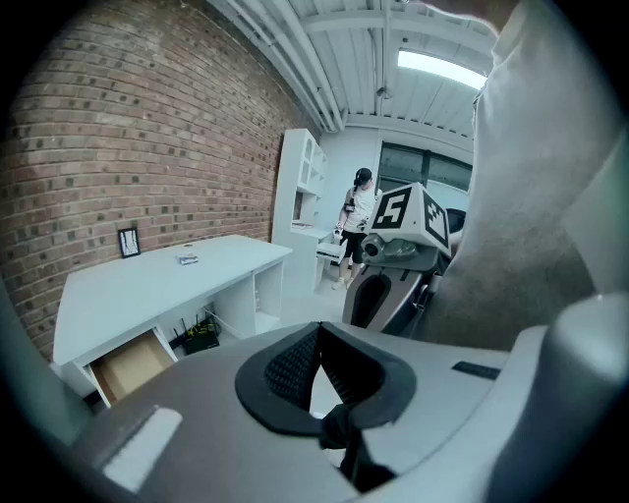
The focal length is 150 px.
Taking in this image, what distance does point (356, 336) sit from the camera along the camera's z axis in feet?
0.27

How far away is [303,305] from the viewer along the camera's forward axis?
62.48 inches

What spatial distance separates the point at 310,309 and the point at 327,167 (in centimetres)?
236.3

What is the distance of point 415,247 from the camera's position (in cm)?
13.5

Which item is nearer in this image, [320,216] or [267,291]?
[267,291]

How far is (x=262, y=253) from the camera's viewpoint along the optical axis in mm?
894

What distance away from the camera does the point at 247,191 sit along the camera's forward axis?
4.206 feet

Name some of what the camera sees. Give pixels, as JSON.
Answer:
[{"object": "drawer", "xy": [133, 363]}, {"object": "person", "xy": [359, 227]}]

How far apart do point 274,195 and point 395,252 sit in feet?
5.85

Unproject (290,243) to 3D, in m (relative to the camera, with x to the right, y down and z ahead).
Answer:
(-0.297, -0.063, 1.684)

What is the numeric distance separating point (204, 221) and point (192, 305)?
0.78 m

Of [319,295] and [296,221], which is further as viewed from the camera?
[296,221]

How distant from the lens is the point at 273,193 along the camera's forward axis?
1.67 m

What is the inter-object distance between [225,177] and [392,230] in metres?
1.30

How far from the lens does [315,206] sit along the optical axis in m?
2.29

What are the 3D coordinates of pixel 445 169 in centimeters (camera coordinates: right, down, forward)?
(253.7, -155.8, 215.5)

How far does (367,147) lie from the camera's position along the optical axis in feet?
7.50

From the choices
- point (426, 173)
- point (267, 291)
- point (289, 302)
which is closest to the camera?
point (267, 291)
